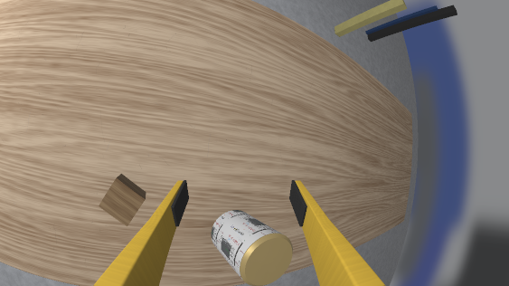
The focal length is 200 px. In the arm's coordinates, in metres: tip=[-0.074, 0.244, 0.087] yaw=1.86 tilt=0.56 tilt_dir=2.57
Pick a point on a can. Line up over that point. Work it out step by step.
Can: pixel (251, 247)
Spot straight below the gripper: (197, 171)
Gap right in the image ~ 0.030 m
Gap up in the image ~ -0.072 m
Image right, in the arm's axes = (cos(yaw), sin(yaw)) = (cos(1.86), sin(1.86)) = (-0.285, 0.958)
Image up, in the arm's axes = (-sin(yaw), cos(yaw)) = (-0.958, -0.285)
Move = gap right * image right + gap up * image up = 0.030 * (-0.285, 0.958) + (-0.072) * (-0.958, -0.285) = (0.060, 0.049) m
Target = tip + move = (-0.074, 0.244) + (0.060, 0.049) = (-0.014, 0.293) m
Distance to move = sqrt(0.060**2 + 0.049**2) = 0.077 m
Lined up already (within 0.02 m)? 0.077 >= 0.02, so no
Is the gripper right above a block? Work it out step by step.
Block: pixel (123, 199)
Spot straight below the gripper: (197, 171)
Gap right in the image ~ -0.100 m
Gap up in the image ~ -0.025 m
Image right, in the arm's axes = (cos(yaw), sin(yaw)) = (cos(1.86), sin(1.86)) = (-0.285, 0.958)
Image up, in the arm's axes = (-sin(yaw), cos(yaw)) = (-0.958, -0.285)
Move = gap right * image right + gap up * image up = -0.100 * (-0.285, 0.958) + (-0.025) * (-0.958, -0.285) = (0.052, -0.089) m
Target = tip + move = (-0.074, 0.244) + (0.052, -0.089) = (-0.022, 0.155) m
Distance to move = sqrt(0.052**2 + (-0.089)**2) = 0.103 m
Lined up (within 0.02 m)? 0.103 >= 0.02, so no
